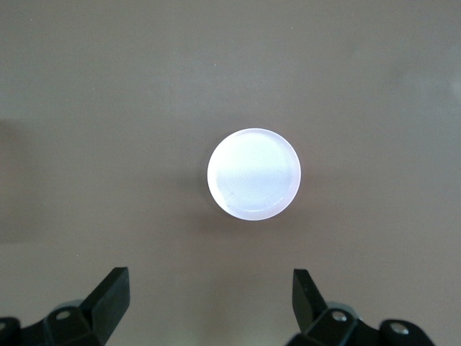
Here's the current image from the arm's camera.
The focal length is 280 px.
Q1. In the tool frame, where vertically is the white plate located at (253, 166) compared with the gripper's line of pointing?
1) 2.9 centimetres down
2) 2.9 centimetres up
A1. 2)

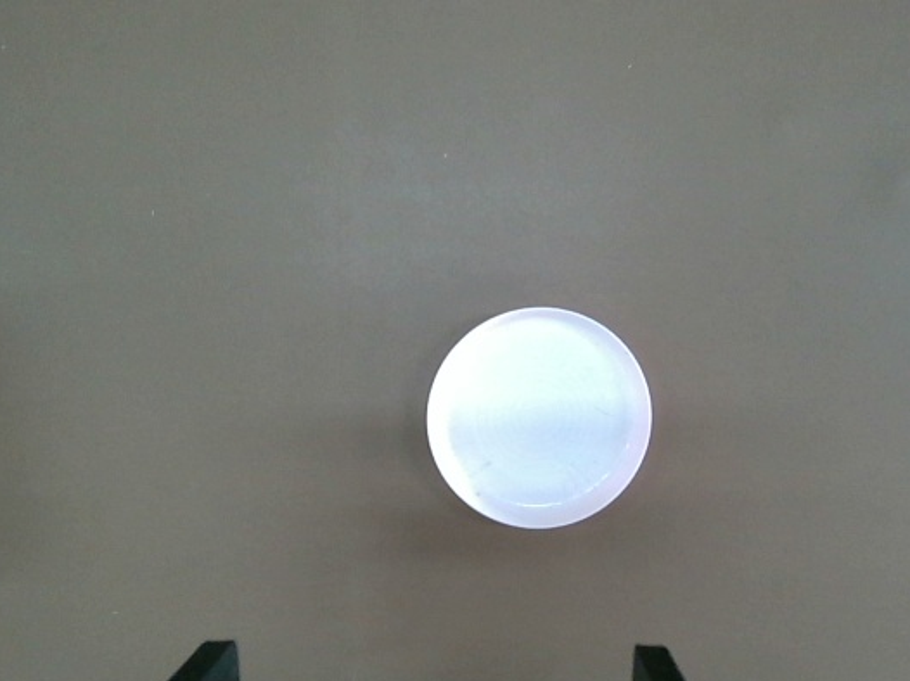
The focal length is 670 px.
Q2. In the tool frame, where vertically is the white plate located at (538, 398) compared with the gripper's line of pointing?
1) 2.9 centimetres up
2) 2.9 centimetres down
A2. 1)

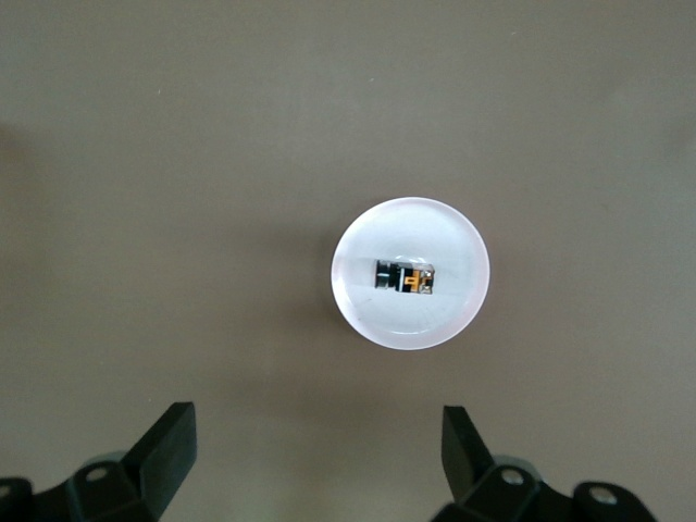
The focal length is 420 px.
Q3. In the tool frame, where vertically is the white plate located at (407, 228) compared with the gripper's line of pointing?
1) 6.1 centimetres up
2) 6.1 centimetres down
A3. 1)

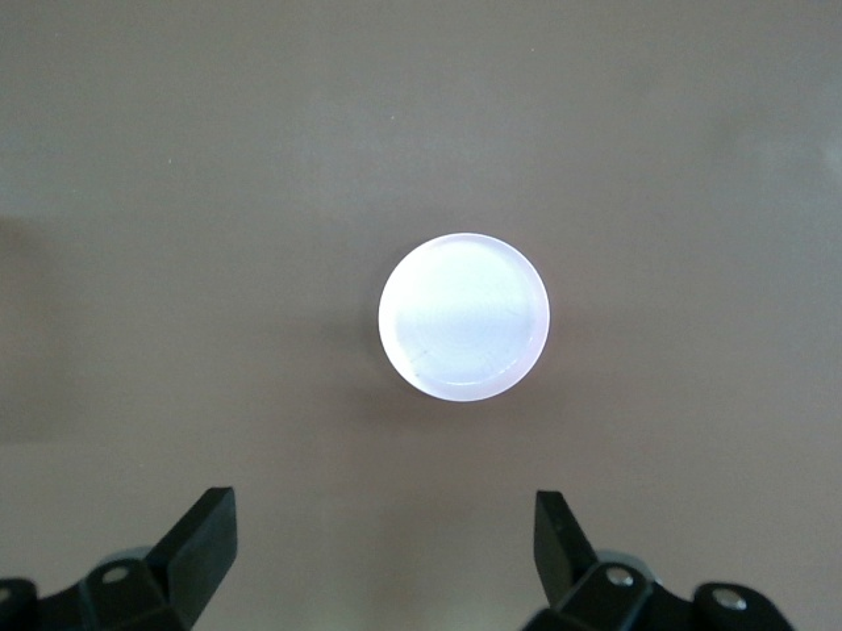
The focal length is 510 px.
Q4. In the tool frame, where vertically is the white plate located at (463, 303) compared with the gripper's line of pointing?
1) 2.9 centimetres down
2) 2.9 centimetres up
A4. 2)

